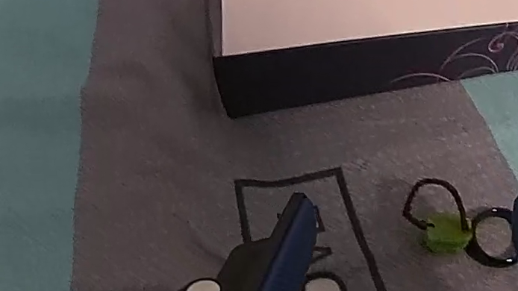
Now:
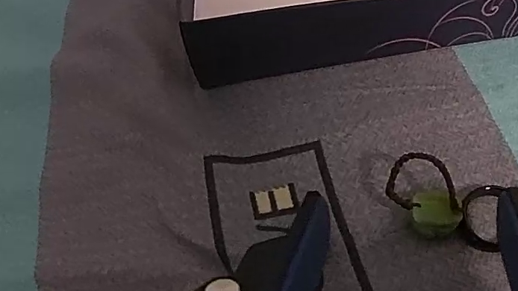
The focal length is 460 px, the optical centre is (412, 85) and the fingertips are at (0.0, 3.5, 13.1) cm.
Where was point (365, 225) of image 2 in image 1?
[384, 243]
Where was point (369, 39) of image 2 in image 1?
[385, 74]
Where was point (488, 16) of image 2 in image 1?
[494, 52]
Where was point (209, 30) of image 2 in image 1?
[237, 65]
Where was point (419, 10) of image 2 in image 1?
[431, 47]
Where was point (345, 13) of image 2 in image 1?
[363, 51]
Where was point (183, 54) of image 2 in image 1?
[212, 86]
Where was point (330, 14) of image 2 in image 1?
[349, 52]
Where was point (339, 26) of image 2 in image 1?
[357, 62]
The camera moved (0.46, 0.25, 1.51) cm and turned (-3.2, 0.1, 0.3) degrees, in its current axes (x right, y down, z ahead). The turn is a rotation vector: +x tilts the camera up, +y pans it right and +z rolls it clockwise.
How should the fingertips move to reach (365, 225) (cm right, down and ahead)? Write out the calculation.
In image 1: (384, 243)
Lens distortion: small
Without the rotation = (384, 243) rotated by (3.2, -0.1, -0.3) degrees = (384, 215)
Parallax in x = 384 - 365 = 19 px
Pixels from centre = 384 - 412 = -28 px
Depth = (focal length * move right - pixels from centre * move ahead) / parallax = (460 * 0.46 - (-28) * 1.51) / 19 = (211.6 - (-42.28)) / 19 = 253.88 / 19 = 13.4 cm
Right of the camera = (x - centre x) * depth / focal length = (365 - 412) * 13.4 / 460 = -1.4 cm
Down from the camera = (y - centre y) * depth / focal length = (225 - 85) * 13.4 / 460 = 4.1 cm
From the fingertips = (right, down, depth) - fingertips = (-1.4, 4.1, 13.4) - (0.0, 3.5, 13.1) = (-1.4, 0.6, 0.3) cm
If I closed now, would that point be between the fingertips? yes
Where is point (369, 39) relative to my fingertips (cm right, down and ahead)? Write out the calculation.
In image 1: (385, 74)
Lens distortion: small
Without the rotation = (385, 74) rotated by (3.2, -0.1, -0.3) degrees = (384, 48)
Parallax in x = 384 - 369 = 15 px
Pixels from centre = 384 - 412 = -28 px
Depth = (focal length * move right - pixels from centre * move ahead) / parallax = (460 * 0.46 - (-28) * 1.51) / 15 = (211.6 - (-42.28)) / 15 = 253.88 / 15 = 16.9 cm
Right of the camera = (x - centre x) * depth / focal length = (369 - 412) * 16.9 / 460 = -1.6 cm
Down from the camera = (y - centre y) * depth / focal length = (39 - 85) * 16.9 / 460 = -1.7 cm
From the fingertips = (right, down, depth) - fingertips = (-1.6, -1.7, 16.9) - (0.0, 3.5, 13.1) = (-1.6, -5.2, 3.8) cm
If I closed now, would that point be between the fingertips? no
